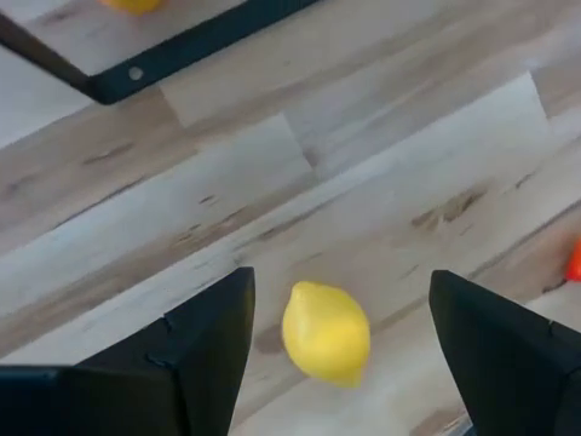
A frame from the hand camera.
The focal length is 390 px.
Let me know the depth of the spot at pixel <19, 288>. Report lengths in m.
0.199 m

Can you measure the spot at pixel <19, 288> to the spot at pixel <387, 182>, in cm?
19.9 cm

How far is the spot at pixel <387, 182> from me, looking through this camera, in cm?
22.0 cm

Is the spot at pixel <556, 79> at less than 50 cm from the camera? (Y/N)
Y

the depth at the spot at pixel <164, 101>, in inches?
7.8 in

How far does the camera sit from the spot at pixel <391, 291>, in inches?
9.0 in

